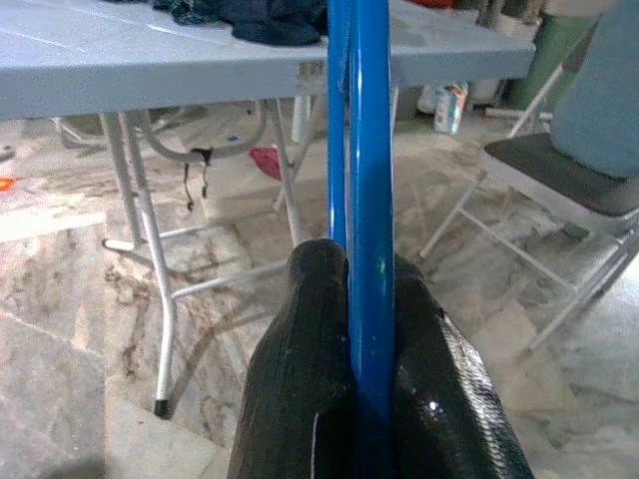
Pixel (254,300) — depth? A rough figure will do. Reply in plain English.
The range from the camera to pixel (254,300) is 110 centimetres.
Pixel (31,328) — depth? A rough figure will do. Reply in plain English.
The range from the camera to pixel (31,328) is 96 centimetres.
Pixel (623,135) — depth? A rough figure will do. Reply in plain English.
The range from the camera to pixel (623,135) is 94 centimetres.
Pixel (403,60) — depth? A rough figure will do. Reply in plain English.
The range from the camera to pixel (403,60) is 47 centimetres.
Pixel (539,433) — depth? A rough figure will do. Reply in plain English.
The range from the camera to pixel (539,433) is 90 centimetres.
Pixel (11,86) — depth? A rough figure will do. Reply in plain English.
The range from the camera to pixel (11,86) is 31 centimetres.
